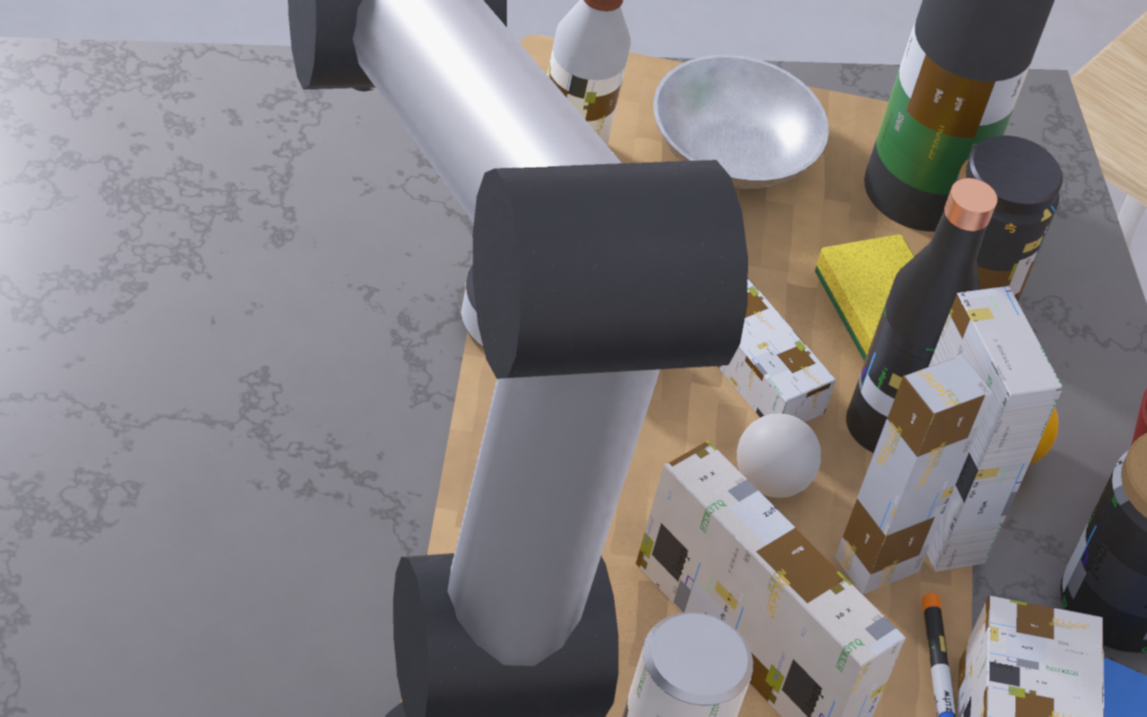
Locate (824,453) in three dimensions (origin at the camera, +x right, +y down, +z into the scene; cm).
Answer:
(17.4, 6.6, 191.3)

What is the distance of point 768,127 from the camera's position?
2.11 meters

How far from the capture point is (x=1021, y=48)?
1.94 meters

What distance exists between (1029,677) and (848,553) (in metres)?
0.17

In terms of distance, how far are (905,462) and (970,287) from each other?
14.0 cm

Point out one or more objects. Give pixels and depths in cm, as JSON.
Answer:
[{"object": "box", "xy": [1003, 425], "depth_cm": 174.6}, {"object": "bottle", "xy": [920, 307], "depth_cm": 181.5}]

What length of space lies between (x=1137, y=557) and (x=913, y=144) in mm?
394

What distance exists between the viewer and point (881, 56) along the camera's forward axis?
11.588 feet

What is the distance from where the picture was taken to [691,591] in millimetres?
1784

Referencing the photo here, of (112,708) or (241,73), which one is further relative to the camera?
(241,73)

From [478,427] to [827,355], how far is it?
0.27 metres

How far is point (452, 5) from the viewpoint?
1.47 metres

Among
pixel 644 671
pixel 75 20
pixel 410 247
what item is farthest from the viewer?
pixel 75 20

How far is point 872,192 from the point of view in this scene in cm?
208.0

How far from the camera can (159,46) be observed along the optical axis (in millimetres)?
2078

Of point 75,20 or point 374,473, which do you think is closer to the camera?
point 374,473

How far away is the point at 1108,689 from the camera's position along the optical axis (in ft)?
5.88

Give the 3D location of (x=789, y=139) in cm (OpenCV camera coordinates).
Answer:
(16.4, -16.6, 210.1)
